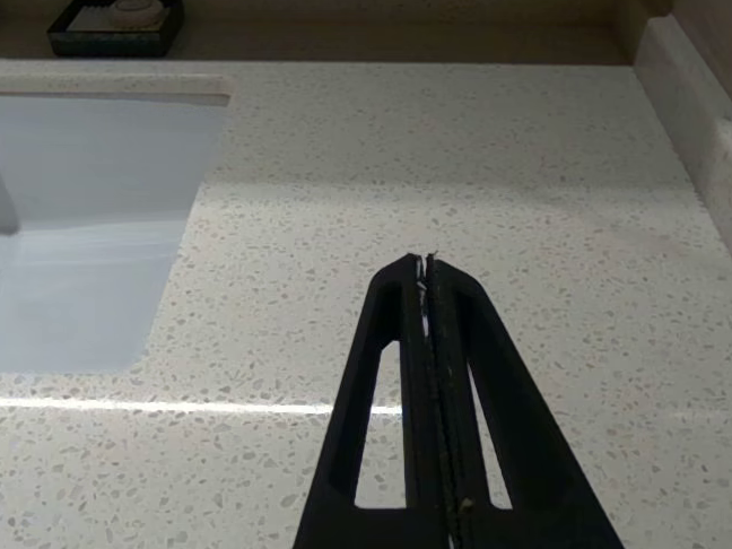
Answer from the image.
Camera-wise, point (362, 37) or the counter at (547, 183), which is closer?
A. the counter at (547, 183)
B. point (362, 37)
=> A
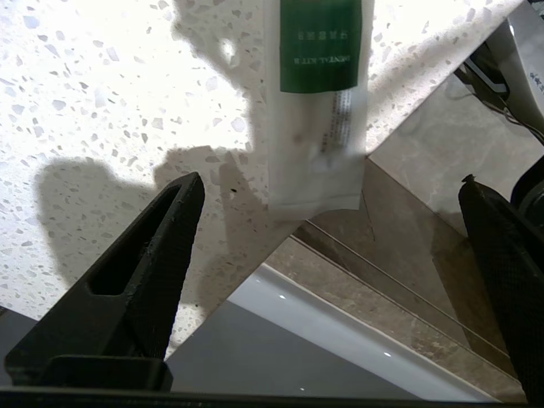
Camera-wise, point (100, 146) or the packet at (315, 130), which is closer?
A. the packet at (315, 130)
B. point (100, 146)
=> A
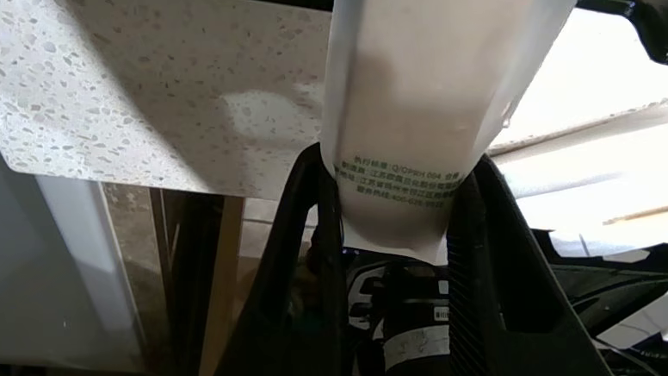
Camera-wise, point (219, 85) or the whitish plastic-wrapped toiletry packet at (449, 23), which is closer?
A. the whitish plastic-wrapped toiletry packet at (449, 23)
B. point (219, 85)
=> A
